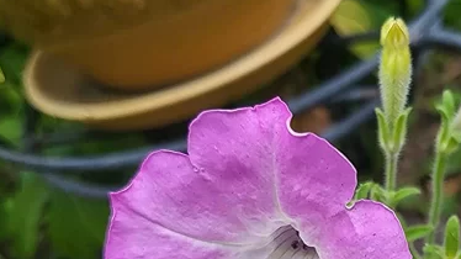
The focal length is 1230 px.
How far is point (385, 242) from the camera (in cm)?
26.2
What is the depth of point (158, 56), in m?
0.425
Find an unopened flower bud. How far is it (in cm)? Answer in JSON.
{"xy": [395, 68], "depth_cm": 30.0}
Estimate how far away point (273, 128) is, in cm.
26.4
